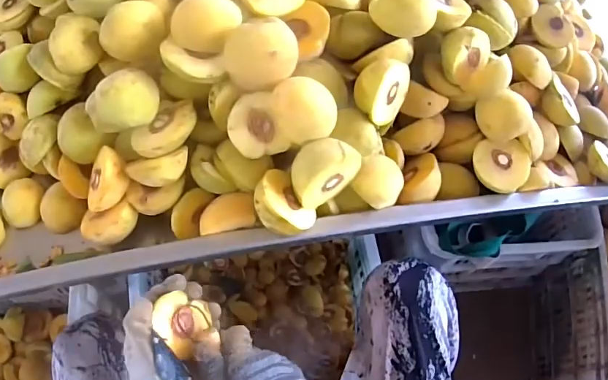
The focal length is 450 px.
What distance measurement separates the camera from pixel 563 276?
779 mm

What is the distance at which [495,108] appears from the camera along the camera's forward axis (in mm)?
447

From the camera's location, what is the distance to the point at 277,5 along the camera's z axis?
404mm

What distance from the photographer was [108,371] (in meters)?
0.427

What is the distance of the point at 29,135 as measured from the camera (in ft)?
1.417

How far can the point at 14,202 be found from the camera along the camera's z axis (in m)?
0.455

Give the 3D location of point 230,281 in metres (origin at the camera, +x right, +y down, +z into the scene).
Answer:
(-0.115, 0.143, 0.690)

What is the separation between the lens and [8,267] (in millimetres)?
444

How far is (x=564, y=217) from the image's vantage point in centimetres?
76.6

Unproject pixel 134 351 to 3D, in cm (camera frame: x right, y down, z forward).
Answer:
(-13.6, 12.6, 32.5)

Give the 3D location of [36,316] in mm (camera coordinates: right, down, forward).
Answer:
(-533, 228, 753)

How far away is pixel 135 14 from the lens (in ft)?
1.252
